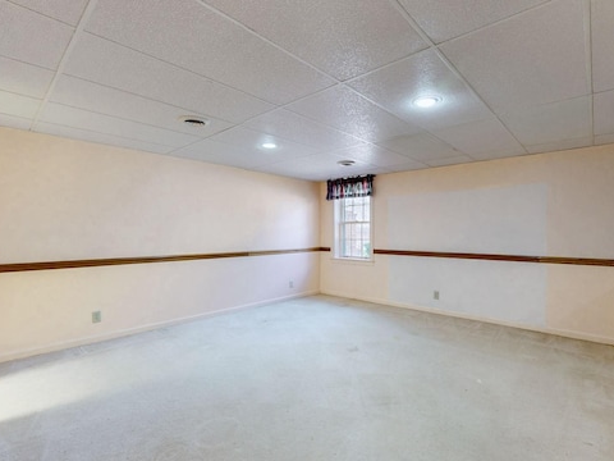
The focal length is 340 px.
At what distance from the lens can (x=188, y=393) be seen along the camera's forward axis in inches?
100.0

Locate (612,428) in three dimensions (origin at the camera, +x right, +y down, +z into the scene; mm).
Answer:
(1833, 1187, 1879)

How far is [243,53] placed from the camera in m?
1.77

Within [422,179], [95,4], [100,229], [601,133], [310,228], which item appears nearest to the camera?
[95,4]

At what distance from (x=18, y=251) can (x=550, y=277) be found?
5.44 metres

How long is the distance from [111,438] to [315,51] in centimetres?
241

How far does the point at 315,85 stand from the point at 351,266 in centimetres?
396

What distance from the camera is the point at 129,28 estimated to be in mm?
1610

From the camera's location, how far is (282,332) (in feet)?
12.8

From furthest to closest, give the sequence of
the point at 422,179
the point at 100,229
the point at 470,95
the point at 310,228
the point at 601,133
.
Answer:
1. the point at 310,228
2. the point at 422,179
3. the point at 100,229
4. the point at 601,133
5. the point at 470,95

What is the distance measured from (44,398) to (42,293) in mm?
1277

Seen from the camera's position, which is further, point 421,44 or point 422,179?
point 422,179

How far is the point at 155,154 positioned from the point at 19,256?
5.33ft

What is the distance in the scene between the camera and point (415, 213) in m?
4.87

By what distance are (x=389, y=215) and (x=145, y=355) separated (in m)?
3.62

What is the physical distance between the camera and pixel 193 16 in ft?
4.90

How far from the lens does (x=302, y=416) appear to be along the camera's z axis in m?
2.17

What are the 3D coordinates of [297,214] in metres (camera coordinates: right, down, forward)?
(-0.14, -0.27, 5.78)

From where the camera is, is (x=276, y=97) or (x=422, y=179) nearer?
(x=276, y=97)

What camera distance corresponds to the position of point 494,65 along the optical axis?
5.81 feet

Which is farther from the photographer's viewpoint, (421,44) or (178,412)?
(178,412)

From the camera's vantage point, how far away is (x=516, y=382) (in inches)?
98.6

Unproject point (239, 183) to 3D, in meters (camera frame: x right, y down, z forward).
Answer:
(-0.94, -0.67, 4.98)
